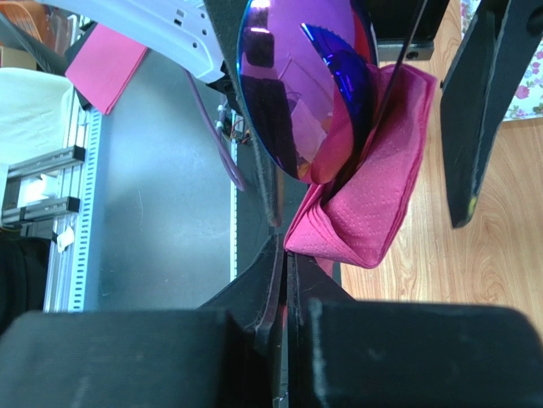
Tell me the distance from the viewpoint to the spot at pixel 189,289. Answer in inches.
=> 22.6 in from the camera.
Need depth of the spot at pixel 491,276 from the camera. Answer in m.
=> Its depth is about 0.378 m.
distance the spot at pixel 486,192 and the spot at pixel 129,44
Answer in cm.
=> Estimated: 72.9 cm.
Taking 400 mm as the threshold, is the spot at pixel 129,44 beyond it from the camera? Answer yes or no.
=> Yes
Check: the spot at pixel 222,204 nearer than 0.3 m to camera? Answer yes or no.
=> No
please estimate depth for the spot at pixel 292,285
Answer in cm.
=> It's about 9.5 cm away.
